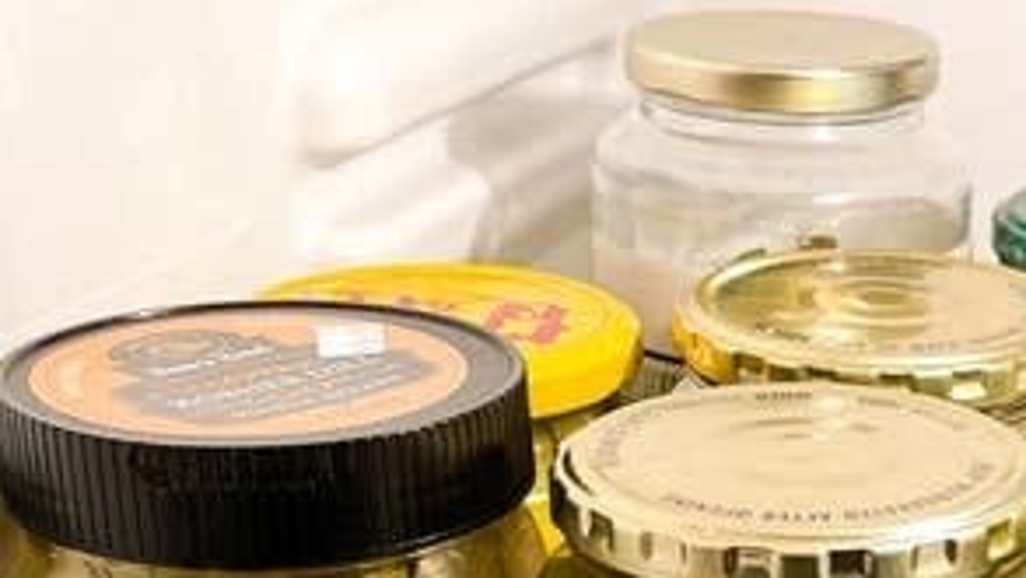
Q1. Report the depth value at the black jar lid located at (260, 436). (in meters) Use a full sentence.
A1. The estimated depth of the black jar lid located at (260, 436) from the camera is 0.59 m.

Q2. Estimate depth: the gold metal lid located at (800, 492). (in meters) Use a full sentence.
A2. From where the picture was taken, the gold metal lid located at (800, 492) is about 0.59 m away.

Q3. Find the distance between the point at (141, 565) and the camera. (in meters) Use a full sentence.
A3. From the lens, the point at (141, 565) is about 0.59 m away.

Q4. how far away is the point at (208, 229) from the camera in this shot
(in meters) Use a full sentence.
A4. From the viewpoint of this photo, the point at (208, 229) is 0.72 m away.

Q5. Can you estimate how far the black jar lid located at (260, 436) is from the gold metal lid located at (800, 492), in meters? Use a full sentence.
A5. The estimated distance from the black jar lid located at (260, 436) to the gold metal lid located at (800, 492) is 0.09 m.

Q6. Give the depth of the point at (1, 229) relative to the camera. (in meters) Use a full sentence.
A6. From the lens, the point at (1, 229) is about 0.64 m away.

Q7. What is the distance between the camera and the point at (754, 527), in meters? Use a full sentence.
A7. The distance between the lens and the point at (754, 527) is 0.57 m.

